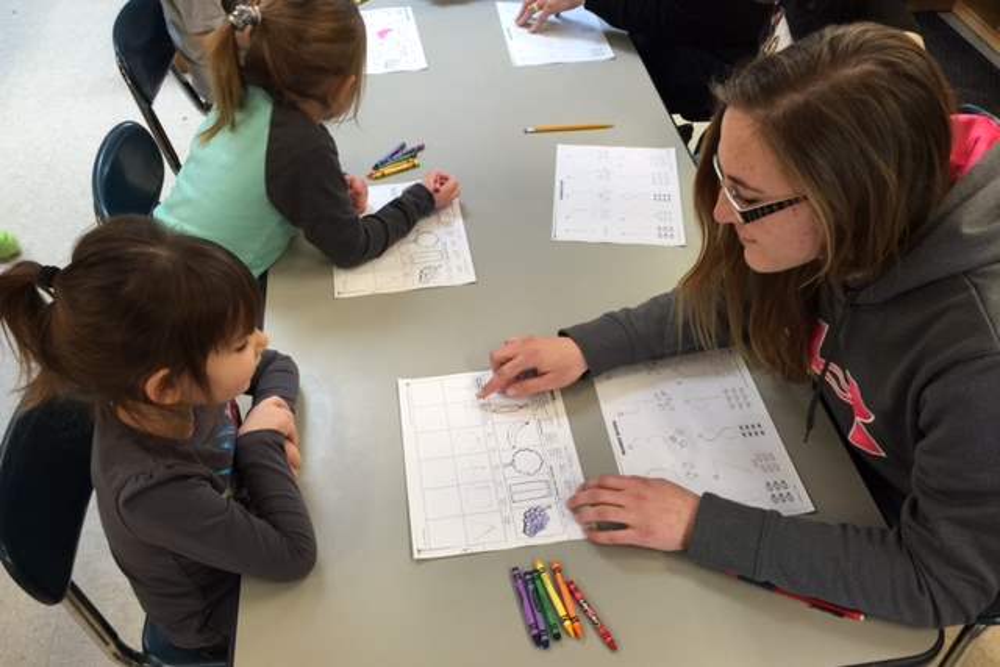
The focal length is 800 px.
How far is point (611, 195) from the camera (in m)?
1.49
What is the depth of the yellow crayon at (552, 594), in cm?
91.8
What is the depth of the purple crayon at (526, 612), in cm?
91.1
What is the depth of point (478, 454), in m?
1.06
